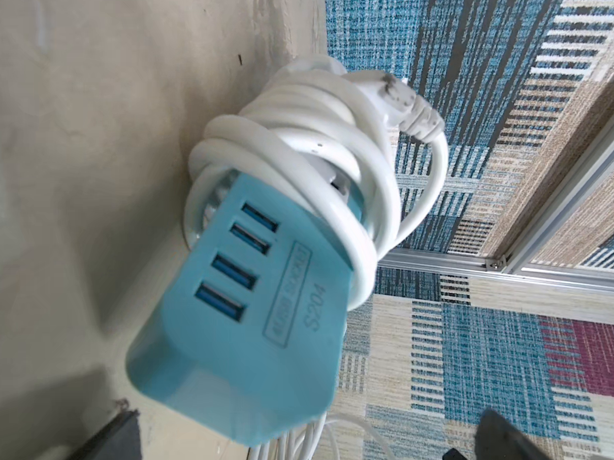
From the viewpoint of this photo, the spot at (105, 144) is 0.086m away.
The depth at the spot at (166, 143) is 0.109m.
Along the camera's viewing axis, the spot at (354, 414) is 0.640m out.
Comparing the spot at (178, 212) and the spot at (322, 213), the smaller distance from the camera belongs to the spot at (322, 213).
Seen from the camera, the spot at (97, 177) lies at a depth of 0.084m.
The distance from the camera to the spot at (363, 359) is 0.688m.
Measured point to point, the spot at (363, 359) and the spot at (354, 414) are 0.095m apart.
The actual distance between the spot at (105, 144) and the spot at (178, 212) is close to 0.037m.
